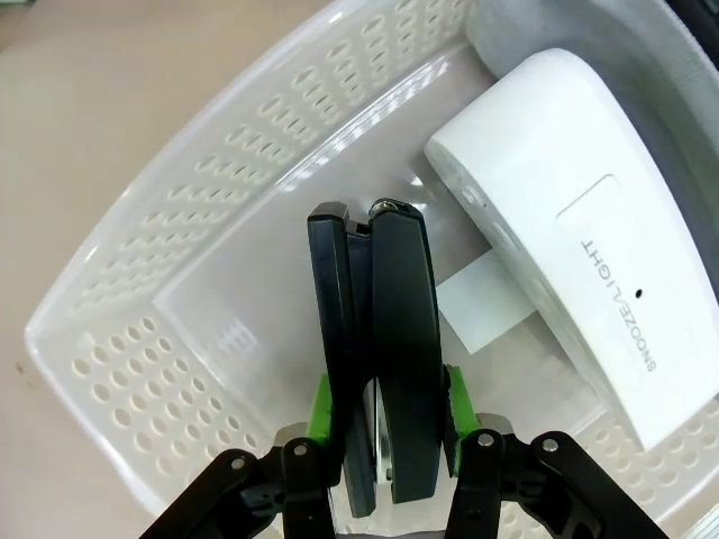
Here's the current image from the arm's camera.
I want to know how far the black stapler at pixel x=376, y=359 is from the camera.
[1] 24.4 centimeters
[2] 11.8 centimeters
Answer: [2]
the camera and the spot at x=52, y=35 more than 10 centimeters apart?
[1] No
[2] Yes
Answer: [2]
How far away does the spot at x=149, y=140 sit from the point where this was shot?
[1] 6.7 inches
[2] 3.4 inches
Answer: [1]
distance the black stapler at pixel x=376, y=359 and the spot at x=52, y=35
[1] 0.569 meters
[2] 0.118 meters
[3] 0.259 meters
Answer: [3]
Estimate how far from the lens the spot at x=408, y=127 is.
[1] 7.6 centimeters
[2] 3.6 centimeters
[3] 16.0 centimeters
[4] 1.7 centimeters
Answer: [3]
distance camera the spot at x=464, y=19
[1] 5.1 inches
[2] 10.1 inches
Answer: [1]
